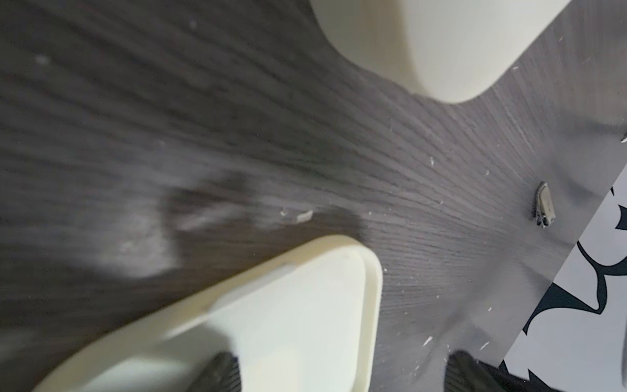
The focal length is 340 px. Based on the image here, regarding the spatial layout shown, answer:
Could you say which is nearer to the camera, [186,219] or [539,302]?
[186,219]

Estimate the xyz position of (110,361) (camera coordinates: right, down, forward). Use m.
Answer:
(-0.042, 0.032, 0.075)

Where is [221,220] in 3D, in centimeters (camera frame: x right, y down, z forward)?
(-2.1, 0.5, 8.3)

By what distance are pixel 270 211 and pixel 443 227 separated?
11.0 cm

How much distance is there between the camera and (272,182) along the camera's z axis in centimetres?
8.7

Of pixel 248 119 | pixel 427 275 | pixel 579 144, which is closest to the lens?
pixel 248 119

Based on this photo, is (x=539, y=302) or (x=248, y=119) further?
(x=539, y=302)

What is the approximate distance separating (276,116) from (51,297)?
0.177 feet

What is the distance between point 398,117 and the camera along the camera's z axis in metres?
0.106

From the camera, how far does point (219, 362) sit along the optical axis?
0.299ft

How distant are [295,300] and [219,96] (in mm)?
62

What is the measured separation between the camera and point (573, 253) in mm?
651

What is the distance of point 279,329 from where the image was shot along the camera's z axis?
10.6 cm

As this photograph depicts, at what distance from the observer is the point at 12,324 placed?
2.57 inches

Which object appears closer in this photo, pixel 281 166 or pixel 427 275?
pixel 281 166

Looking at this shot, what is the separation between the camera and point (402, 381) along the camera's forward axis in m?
0.251

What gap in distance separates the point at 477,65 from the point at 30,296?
0.094m

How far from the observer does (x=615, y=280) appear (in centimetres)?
60.4

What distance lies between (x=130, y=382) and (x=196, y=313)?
18 millimetres

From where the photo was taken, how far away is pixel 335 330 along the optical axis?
0.129 metres

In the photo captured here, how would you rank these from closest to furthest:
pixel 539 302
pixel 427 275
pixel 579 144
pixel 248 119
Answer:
pixel 248 119 → pixel 427 275 → pixel 579 144 → pixel 539 302

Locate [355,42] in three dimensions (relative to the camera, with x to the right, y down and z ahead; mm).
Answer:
(8, -29, 66)
